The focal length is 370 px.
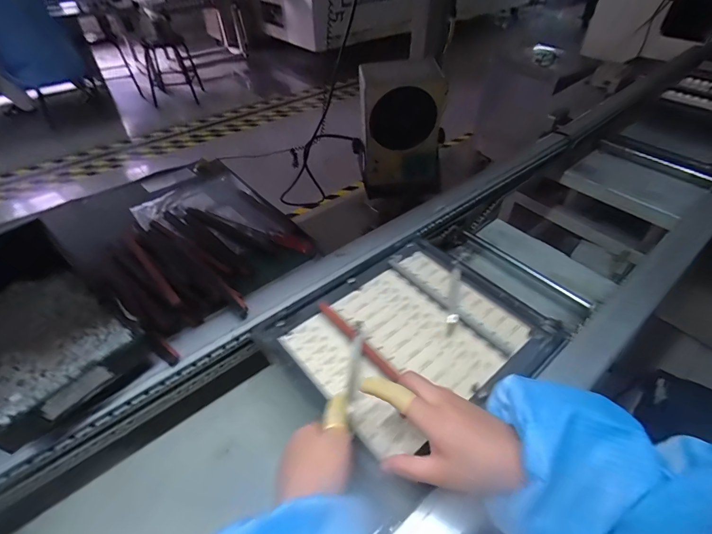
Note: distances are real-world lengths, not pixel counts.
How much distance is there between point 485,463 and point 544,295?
450 mm

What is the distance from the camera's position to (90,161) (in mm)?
2106

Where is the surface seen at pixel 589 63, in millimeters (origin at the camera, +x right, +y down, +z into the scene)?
(971, -845, 1532)

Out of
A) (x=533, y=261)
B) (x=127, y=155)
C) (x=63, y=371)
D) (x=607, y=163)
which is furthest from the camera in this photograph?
(x=127, y=155)

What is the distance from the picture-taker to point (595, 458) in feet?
0.95

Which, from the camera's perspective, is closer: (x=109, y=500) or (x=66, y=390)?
(x=66, y=390)

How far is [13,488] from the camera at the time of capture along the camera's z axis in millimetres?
377

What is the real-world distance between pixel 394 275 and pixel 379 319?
76 millimetres

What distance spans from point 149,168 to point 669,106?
235.4 cm

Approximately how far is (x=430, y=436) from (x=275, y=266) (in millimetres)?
346

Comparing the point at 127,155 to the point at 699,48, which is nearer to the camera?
the point at 699,48

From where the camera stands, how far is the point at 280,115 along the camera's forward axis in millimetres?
2667

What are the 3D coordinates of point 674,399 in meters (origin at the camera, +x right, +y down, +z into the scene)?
(0.667, 0.276, 0.772)

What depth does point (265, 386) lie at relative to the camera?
0.54m

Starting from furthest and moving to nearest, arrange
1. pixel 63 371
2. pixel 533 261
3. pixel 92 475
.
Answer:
pixel 533 261 > pixel 92 475 > pixel 63 371

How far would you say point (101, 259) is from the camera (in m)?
0.53

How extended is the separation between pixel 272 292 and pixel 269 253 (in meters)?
0.09

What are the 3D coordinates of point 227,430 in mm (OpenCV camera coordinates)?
(-175, 224, 505)

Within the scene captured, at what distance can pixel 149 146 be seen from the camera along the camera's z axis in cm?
226.3

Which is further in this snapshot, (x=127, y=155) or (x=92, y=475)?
(x=127, y=155)

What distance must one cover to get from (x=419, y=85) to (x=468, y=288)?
35.1 centimetres

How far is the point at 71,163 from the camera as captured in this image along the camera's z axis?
2.06 metres

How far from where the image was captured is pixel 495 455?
11.80 inches
